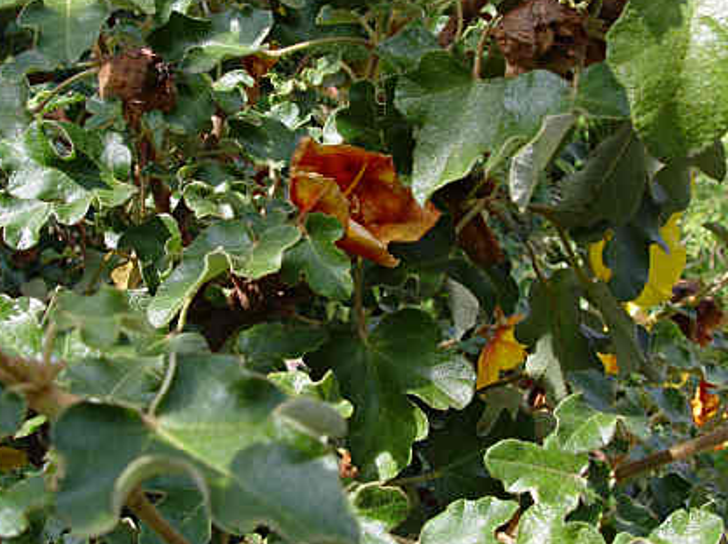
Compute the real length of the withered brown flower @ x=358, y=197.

roughly 44 millimeters

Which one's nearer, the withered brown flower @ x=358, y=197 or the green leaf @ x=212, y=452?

the green leaf

